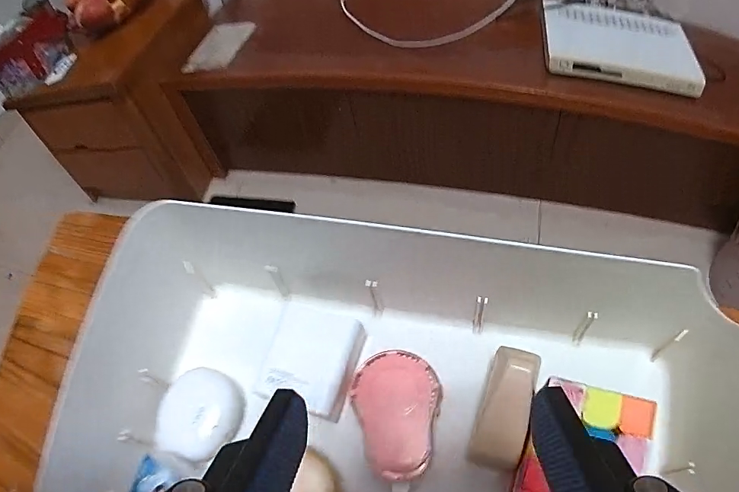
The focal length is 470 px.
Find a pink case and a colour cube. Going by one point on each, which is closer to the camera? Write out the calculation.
Pink case: at (395, 424), depth ≈ 23.0 cm
Colour cube: at (612, 413), depth ≈ 18.9 cm
Comparison: 18.9 < 23.0
Closer to the camera: colour cube
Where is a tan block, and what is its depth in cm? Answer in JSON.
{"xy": [506, 409], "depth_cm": 20.8}
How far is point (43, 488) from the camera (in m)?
0.148
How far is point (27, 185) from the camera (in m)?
1.275
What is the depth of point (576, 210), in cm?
107.5
